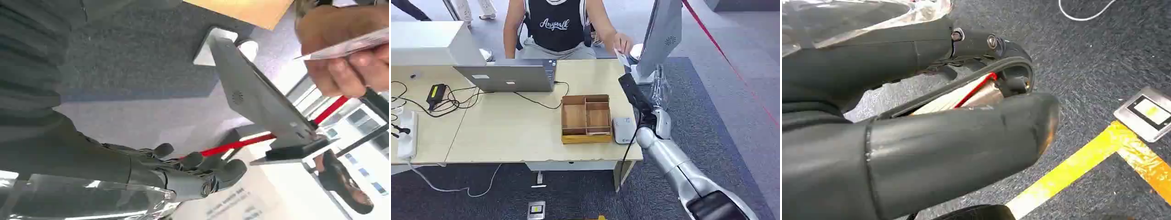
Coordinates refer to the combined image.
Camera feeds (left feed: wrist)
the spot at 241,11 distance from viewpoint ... 44.4 cm
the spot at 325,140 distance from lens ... 110.2 cm
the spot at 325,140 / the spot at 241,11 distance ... 98.9 cm
